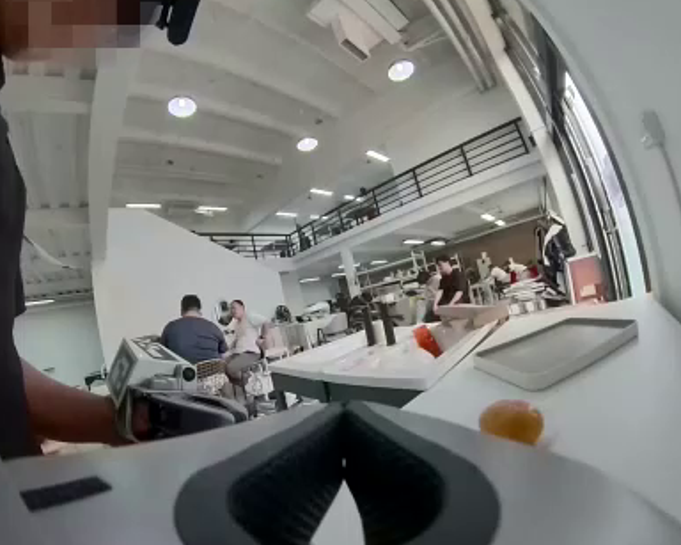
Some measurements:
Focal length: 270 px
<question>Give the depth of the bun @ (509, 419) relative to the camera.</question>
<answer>31 cm.</answer>
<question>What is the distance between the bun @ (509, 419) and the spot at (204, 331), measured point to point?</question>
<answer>246 cm.</answer>
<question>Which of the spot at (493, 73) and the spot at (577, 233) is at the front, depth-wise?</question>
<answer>The spot at (577, 233).</answer>
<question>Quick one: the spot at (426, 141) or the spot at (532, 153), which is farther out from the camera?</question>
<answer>The spot at (426, 141).</answer>
